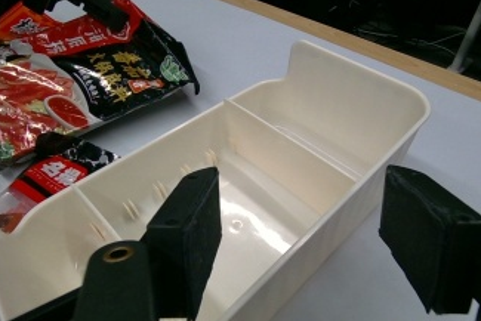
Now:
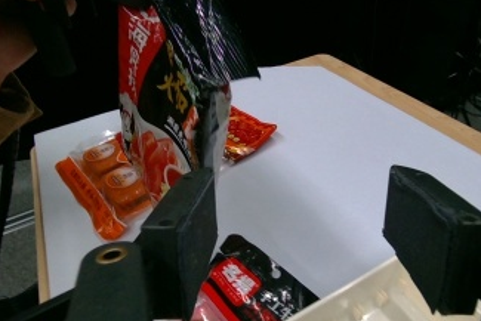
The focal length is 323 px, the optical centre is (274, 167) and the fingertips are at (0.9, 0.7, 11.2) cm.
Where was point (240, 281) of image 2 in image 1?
[63, 174]
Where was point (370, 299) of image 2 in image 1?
[200, 160]
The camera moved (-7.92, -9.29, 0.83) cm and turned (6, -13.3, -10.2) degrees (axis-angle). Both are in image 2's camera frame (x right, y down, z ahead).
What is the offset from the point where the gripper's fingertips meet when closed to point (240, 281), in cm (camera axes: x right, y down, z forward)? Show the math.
Same point in image 1: (63, 174)
Lens distortion: small
Without the rotation = (63, 174) rotated by (-6, 13.3, 10.2) degrees = (156, 178)
Disparity in y = 178 - 281 = -103 px
Pixels from centre = 178 - 167 = 11 px
Depth = (focal length * move down - pixels from centre * move ahead) / disparity = (323 * (-9.29) - 11 * 0.83) / (-103) = (-3000.67 - 9.13) / (-103) = -3009.8 / (-103) = 29.2 cm
Right of the camera = (x - centre x) * depth / focal length = (240 - 274) * 29.2 / 323 = -3.1 cm
Down from the camera = (y - centre y) * depth / focal length = (281 - 167) * 29.2 / 323 = 10.3 cm
Offset = (right, down, depth) - fingertips = (-3.1, 10.3, 29.2) - (0.9, 0.7, 11.2) = (-4.0, 9.6, 18.0) cm
Is that point where the fingertips would close? no
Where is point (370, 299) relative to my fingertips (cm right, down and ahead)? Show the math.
Same point in image 1: (200, 160)
Lens distortion: small
Without the rotation = (200, 160) rotated by (-6, 13.3, 10.2) degrees = (275, 187)
Disparity in y = 187 - 299 = -112 px
Pixels from centre = 187 - 167 = 20 px
Depth = (focal length * move down - pixels from centre * move ahead) / disparity = (323 * (-9.29) - 20 * 0.83) / (-112) = (-3000.67 - 16.6) / (-112) = -3017.27 / (-112) = 26.9 cm
Right of the camera ≈ 8.1 cm
Down from the camera ≈ 11.2 cm
Offset = (right, down, depth) - fingertips = (8.1, 11.2, 26.9) - (0.9, 0.7, 11.2) = (7.2, 10.5, 15.7) cm
Is that point where the fingertips would close? no
